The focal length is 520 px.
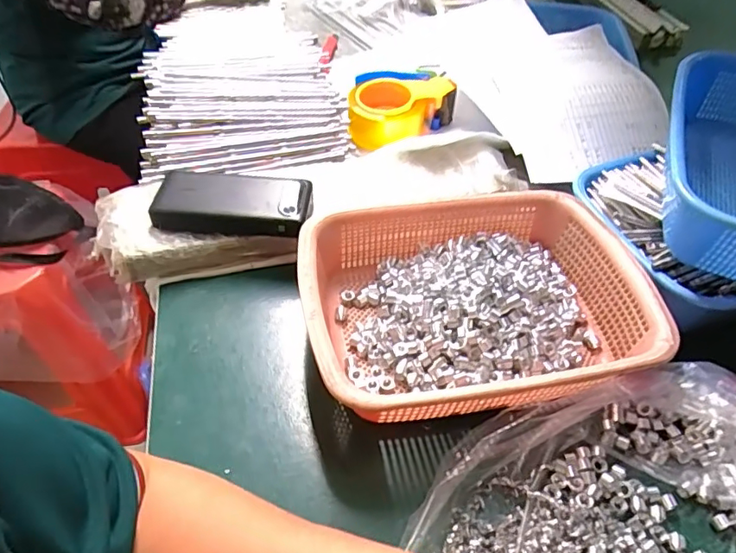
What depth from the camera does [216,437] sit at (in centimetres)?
42.3

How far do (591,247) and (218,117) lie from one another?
1.440 ft

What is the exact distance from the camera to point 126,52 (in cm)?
95.7

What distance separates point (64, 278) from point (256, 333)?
60.6 cm

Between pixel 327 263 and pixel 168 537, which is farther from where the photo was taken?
pixel 327 263

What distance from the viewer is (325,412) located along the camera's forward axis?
44.8 centimetres

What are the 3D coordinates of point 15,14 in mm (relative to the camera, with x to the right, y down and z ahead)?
(-594, -441, 883)

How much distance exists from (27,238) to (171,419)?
640mm

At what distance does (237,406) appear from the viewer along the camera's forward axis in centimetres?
43.9

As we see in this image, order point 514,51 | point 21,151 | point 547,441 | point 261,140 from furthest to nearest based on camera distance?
point 21,151 → point 514,51 → point 261,140 → point 547,441

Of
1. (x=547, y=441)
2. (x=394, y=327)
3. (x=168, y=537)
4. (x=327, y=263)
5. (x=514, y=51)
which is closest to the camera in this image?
(x=168, y=537)

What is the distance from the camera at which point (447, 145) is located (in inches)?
24.65

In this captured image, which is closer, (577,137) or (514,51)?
(577,137)

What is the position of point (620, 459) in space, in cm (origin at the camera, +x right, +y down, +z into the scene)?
(20.1, 14.5, 41.8)

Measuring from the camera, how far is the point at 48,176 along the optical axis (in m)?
1.09

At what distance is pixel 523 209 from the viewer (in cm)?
54.0

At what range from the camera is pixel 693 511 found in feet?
1.30

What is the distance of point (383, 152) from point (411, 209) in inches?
5.92

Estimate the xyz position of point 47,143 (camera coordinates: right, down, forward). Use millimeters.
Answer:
(-648, -270, 1063)

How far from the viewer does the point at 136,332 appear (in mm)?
1102

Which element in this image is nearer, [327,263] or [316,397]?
[316,397]

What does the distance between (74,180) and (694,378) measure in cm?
113.4

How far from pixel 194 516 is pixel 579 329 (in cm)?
36.6
